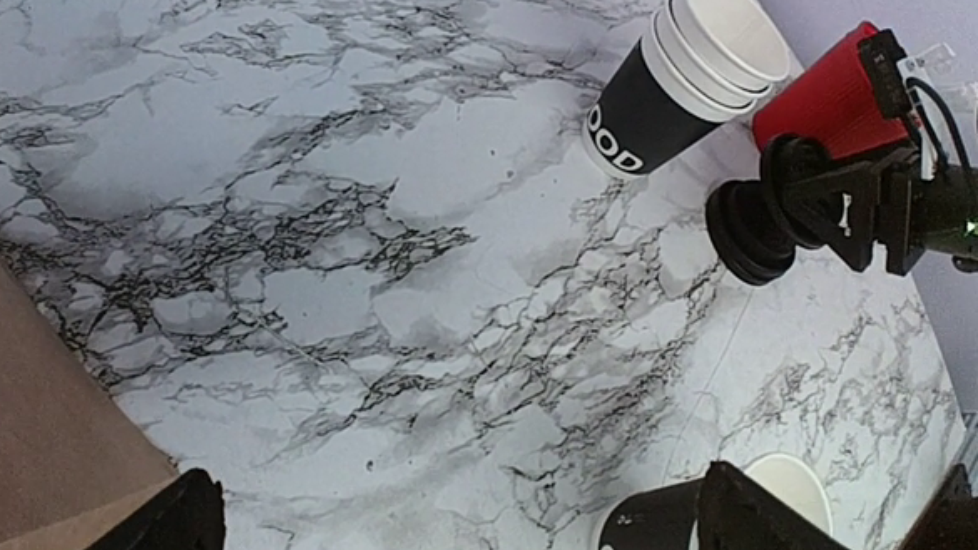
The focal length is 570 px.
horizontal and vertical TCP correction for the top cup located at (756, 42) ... 7.4 in right, 2.2 in up
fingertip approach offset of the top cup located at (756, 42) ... 10.4 in
